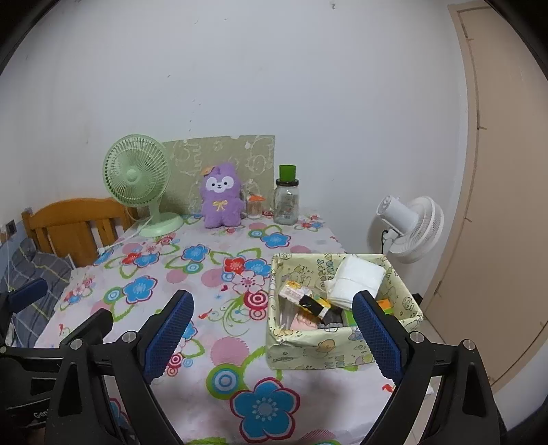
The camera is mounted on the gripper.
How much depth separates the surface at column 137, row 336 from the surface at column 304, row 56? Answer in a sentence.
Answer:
Along the optical axis, the surface at column 304, row 56 is offset behind the surface at column 137, row 336 by 19.4 inches.
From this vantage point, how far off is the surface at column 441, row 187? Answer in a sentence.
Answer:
The distance from the camera to the surface at column 441, row 187 is 33.1 inches.
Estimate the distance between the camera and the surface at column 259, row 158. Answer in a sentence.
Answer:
The z-distance from the camera to the surface at column 259, row 158 is 28.5 inches.
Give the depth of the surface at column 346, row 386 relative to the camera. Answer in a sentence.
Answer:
The z-distance from the camera to the surface at column 346, row 386 is 8.6 inches.
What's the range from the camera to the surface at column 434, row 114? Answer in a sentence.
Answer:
Relative to the camera, the surface at column 434, row 114 sits at a depth of 26.3 inches.
